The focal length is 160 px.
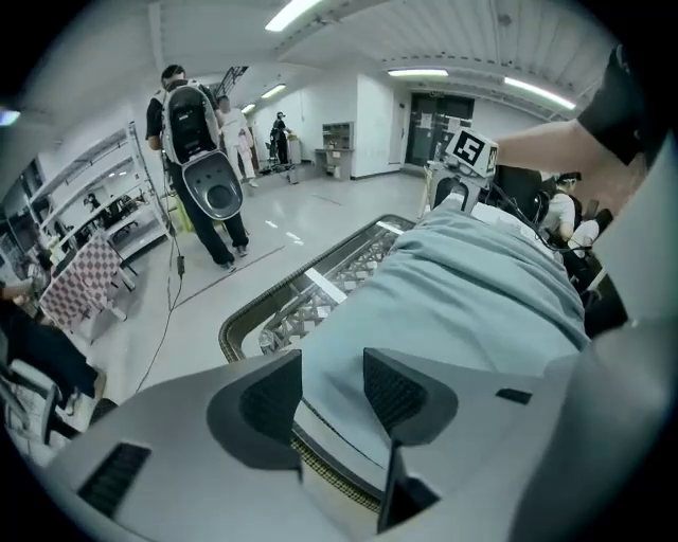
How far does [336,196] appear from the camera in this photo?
8.587 feet

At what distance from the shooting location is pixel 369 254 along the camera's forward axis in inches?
16.17

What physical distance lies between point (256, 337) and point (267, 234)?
1.726 m

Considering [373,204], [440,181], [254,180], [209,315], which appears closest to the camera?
[440,181]

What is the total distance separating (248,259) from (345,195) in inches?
79.50

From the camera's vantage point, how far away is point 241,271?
1.312 m

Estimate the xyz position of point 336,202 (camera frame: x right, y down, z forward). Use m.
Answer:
(0.007, -1.076, 2.392)

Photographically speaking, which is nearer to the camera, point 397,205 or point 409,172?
point 397,205

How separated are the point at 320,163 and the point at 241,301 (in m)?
3.905

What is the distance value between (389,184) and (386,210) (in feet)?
5.260

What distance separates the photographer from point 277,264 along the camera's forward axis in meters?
1.375

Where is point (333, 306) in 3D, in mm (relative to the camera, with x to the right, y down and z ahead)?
(-5, 68, 302)

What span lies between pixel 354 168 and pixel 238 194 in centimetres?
318.2

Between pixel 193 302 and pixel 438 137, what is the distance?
21.038ft

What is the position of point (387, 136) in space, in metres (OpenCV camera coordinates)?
(1.341, -3.546, 3.341)

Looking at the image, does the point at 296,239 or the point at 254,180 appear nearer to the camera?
the point at 296,239

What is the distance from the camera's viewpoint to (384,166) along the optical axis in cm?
388.7

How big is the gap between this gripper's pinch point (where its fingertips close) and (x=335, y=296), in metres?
0.207

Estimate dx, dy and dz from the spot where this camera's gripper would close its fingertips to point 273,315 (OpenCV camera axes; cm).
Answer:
(-12.7, 3.3, 18.0)

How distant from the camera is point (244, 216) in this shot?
2.159 meters

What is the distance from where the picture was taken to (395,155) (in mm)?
3964

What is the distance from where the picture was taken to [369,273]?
1.193ft

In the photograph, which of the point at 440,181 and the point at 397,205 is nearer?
the point at 440,181

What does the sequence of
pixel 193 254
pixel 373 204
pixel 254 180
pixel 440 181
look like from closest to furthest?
pixel 440 181
pixel 193 254
pixel 373 204
pixel 254 180

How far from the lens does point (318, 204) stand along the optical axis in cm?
234.8

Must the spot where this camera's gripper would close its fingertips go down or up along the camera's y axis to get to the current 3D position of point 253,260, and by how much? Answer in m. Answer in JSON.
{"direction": "up", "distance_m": 0.150}

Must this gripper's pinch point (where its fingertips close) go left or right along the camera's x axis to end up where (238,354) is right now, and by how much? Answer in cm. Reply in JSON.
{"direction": "left", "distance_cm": 16.2}
